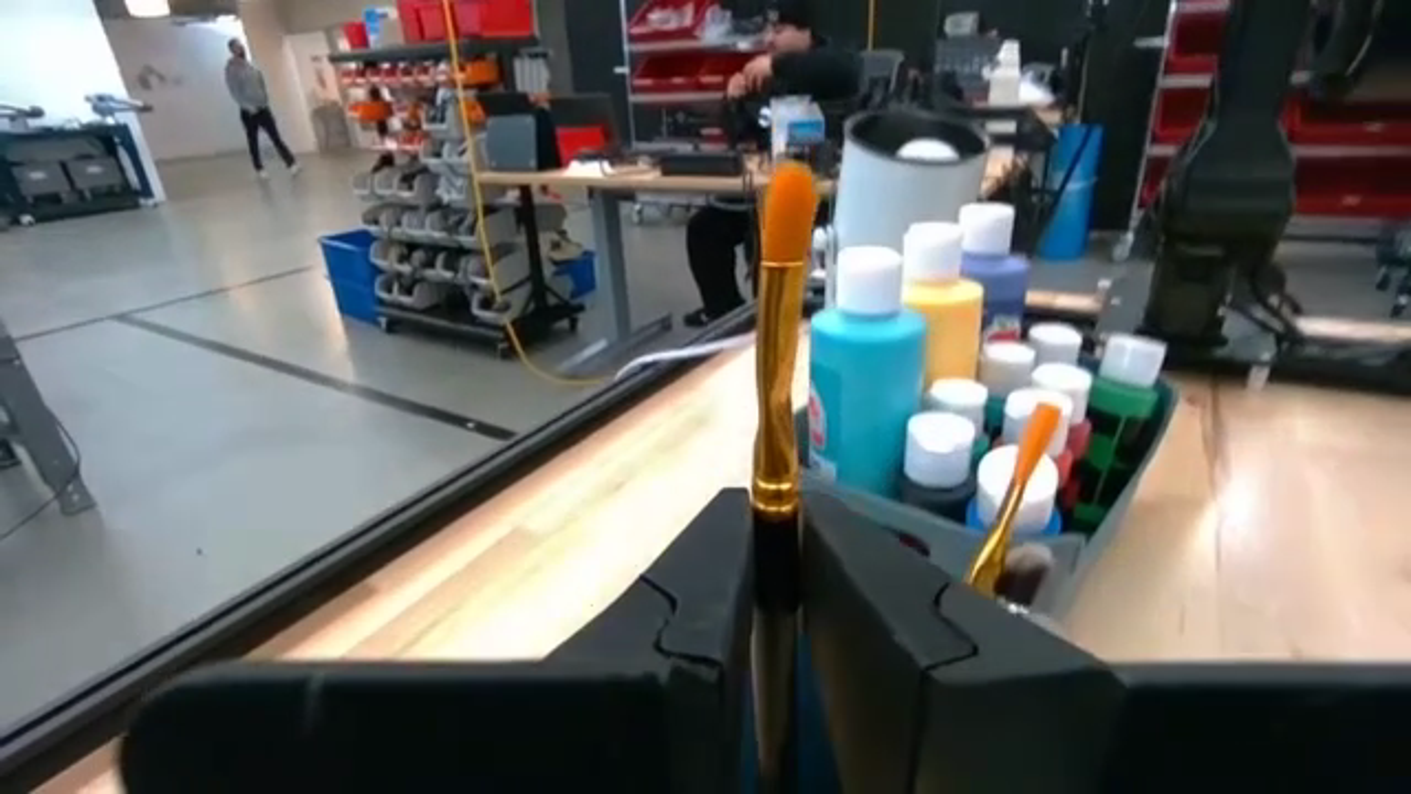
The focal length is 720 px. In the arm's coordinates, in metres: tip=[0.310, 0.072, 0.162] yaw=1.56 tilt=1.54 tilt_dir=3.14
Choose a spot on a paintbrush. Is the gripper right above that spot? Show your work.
Paintbrush: at (777, 331)
Spot straight below the gripper: (777, 527)
Offset right in the image ≈ 0.000 m
Offset up in the image ≈ -0.001 m
Image right, in the arm's axes = (cos(yaw), sin(yaw)) = (cos(1.56), sin(1.56)) = (0.011, 1.000)
Image up, in the arm's axes = (-sin(yaw), cos(yaw)) = (-1.000, 0.011)
Move = offset right × image right + offset up × image up = 0.000 × (0.011, 1.000) + (-0.001) × (-1.000, 0.011) = (0.001, 0.000) m
New position = tip + move = (0.310, 0.072) + (0.001, 0.000) = (0.311, 0.072) m
Distance to move = √(0.001² + 0.000²) = 0.001 m
Lined up (within 0.02 m)? 0.001 < 0.02, so yes
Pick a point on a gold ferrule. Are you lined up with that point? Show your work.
Gold ferrule: at (774, 453)
Spot straight below the gripper: (777, 527)
Offset right in the image ≈ -0.001 m
Offset up in the image ≈ -0.006 m (measured in the arm's xy plane; from this camera angle, the point appears above the landing spot)
Image right, in the arm's axes = (cos(yaw), sin(yaw)) = (cos(1.56), sin(1.56)) = (0.011, 1.000)
Image up, in the arm's axes = (-sin(yaw), cos(yaw)) = (-1.000, 0.011)
Move = offset right × image right + offset up × image up = -0.001 × (0.011, 1.000) + (-0.006) × (-1.000, 0.011) = (0.006, -0.001) m
New position = tip + move = (0.310, 0.072) + (0.006, -0.001) = (0.316, 0.071) m
Distance to move = √(0.006² + (-0.001)²) = 0.006 m
Lined up (within 0.02 m)? 0.006 < 0.02, so yes
